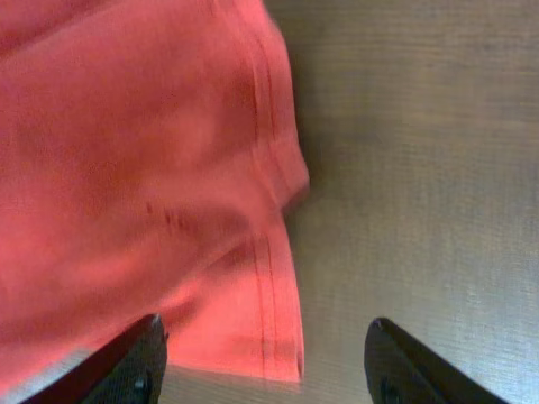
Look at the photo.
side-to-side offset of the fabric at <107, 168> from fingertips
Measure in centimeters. 7.2 cm left.
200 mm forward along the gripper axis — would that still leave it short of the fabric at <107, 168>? No.
